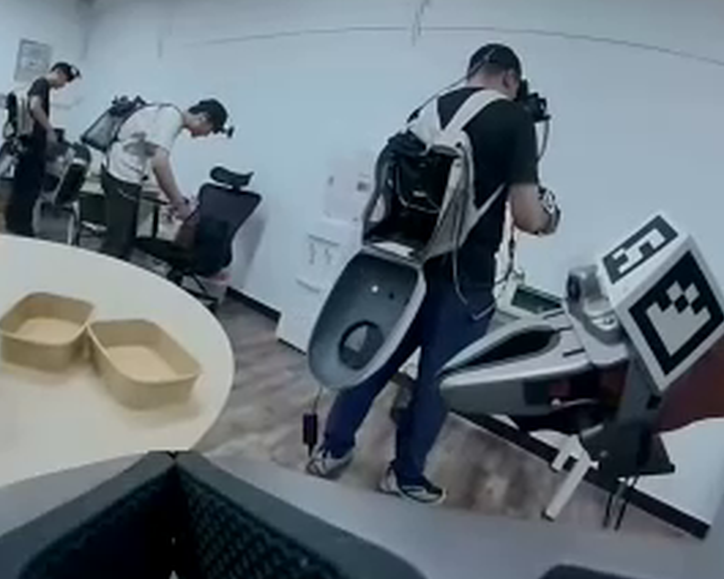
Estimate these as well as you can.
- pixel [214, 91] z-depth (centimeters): 306
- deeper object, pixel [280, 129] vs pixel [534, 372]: pixel [280, 129]
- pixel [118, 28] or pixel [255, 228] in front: pixel [255, 228]
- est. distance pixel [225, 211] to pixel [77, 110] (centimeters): 307
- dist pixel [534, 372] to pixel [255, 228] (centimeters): 290
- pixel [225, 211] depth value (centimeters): 279
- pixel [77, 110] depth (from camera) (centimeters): 388
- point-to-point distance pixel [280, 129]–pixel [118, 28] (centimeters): 271
